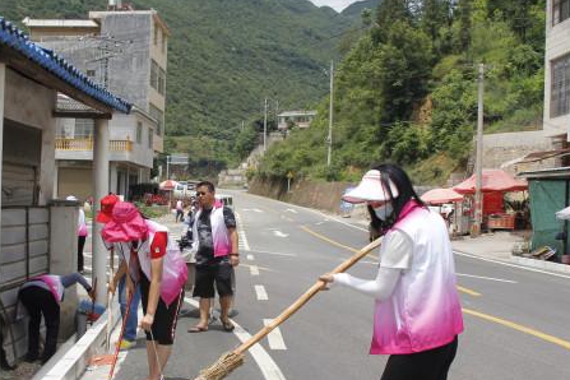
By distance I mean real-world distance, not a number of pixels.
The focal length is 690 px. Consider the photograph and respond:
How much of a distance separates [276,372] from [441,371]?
322 centimetres

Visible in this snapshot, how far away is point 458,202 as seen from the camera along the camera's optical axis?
34.5 m

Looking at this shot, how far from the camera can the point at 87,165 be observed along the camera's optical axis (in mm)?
42549

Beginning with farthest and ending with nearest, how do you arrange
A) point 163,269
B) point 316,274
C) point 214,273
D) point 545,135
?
point 545,135 → point 316,274 → point 214,273 → point 163,269

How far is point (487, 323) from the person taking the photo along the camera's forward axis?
32.5ft

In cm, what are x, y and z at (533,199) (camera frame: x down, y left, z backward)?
(36, -886, -2497)

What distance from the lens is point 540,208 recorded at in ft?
80.3

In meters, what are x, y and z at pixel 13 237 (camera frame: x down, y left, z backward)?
(0.58, 3.29, -8.21)

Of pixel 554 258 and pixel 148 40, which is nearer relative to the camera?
pixel 554 258

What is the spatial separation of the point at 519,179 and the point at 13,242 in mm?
28262

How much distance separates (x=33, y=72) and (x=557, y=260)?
19.8m

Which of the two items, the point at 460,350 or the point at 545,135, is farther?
the point at 545,135

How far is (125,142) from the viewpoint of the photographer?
135 feet

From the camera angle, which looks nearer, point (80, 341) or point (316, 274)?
point (80, 341)

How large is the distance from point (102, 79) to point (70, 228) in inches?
1406

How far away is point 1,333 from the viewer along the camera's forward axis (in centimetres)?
737

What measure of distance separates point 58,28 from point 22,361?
43712 millimetres

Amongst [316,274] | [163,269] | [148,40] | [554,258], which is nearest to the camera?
[163,269]

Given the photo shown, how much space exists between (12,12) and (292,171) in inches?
1508

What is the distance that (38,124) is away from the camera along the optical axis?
9505 millimetres

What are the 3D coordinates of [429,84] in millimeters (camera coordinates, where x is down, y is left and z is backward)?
(-7685, -10560, -51665)

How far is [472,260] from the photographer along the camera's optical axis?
2223 centimetres

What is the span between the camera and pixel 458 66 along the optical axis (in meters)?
50.9
